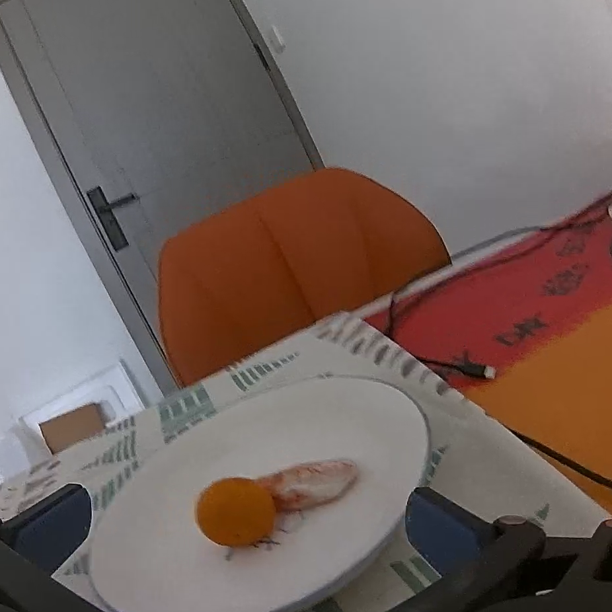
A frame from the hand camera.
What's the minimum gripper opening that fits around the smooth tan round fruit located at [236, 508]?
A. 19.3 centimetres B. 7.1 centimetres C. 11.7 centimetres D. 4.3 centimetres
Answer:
D
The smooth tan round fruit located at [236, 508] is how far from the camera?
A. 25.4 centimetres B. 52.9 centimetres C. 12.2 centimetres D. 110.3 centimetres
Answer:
A
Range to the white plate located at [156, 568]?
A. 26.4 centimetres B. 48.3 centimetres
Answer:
A
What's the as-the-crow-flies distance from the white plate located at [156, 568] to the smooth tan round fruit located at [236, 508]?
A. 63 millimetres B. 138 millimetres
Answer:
A
